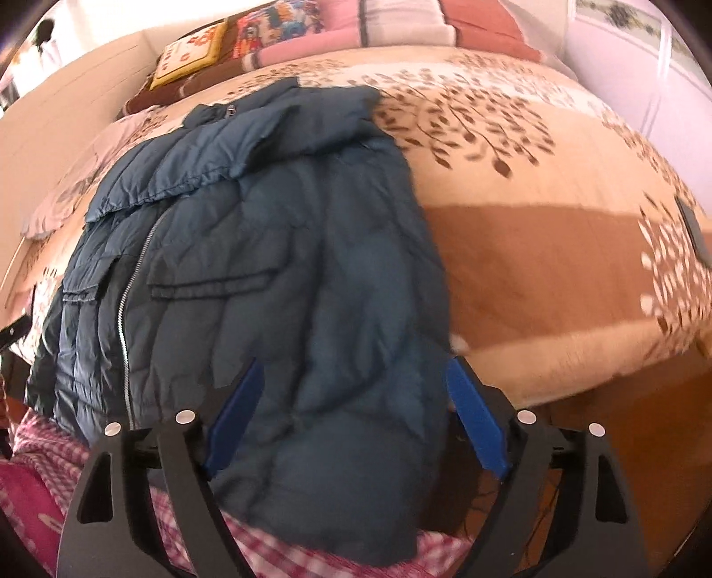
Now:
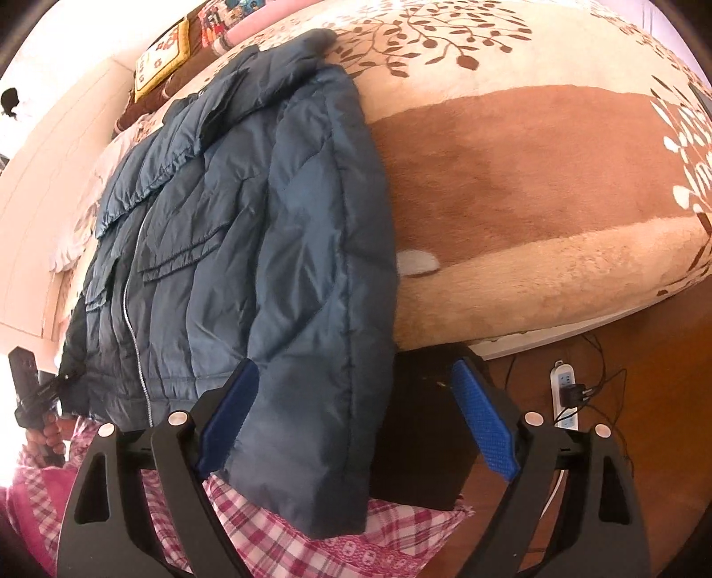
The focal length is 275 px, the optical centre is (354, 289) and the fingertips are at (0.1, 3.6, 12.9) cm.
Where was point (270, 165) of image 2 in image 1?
[326, 221]
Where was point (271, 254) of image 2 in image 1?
[334, 318]
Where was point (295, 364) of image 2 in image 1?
[361, 422]
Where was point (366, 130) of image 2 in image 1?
[423, 218]
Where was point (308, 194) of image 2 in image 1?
[375, 267]
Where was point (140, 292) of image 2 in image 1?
[146, 306]
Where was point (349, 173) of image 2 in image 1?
[419, 261]
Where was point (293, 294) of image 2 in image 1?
[360, 359]
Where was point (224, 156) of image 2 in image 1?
[272, 194]
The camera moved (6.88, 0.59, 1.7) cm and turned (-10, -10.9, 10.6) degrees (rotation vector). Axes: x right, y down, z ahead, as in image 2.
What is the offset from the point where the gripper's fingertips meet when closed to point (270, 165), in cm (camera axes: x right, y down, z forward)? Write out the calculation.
Same point in image 1: (326, 221)
Lens distortion: too large to triangulate
Depth by eye ≈ 18.7 cm
Right of the camera ≈ -6.4 cm
Down from the camera ≈ -9.5 cm
From the fingertips = (right, down, depth) − fingertips = (-6.4, -9.5, 18.7) − (0.1, 3.6, 12.9) = (-6.5, -13.1, 5.8) cm
Between the fingers? no
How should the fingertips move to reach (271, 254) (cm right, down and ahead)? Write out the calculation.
Same point in image 1: (334, 318)
Lens distortion: small
With the camera's turn undone = (334, 318) rotated by (10, 10.9, -10.6) degrees = (388, 268)
Shift in x = 388 − 271 = 117 px
Pixels from centre = 388 − 354 = 34 px
Depth = (focal length × move right − pixels from centre × move ahead) / shift = (275 × 6.88 − 34 × 1.7) / 117 = (1892 − 57.8) / 117 = 1834.2 / 117 = 15.7 cm
Right of the camera ≈ -4.9 cm
Down from the camera ≈ -2.1 cm
From the fingertips = (right, down, depth) − fingertips = (-4.9, -2.1, 15.7) − (0.1, 3.6, 12.9) = (-5.0, -5.7, 2.8) cm
Between the fingers? no
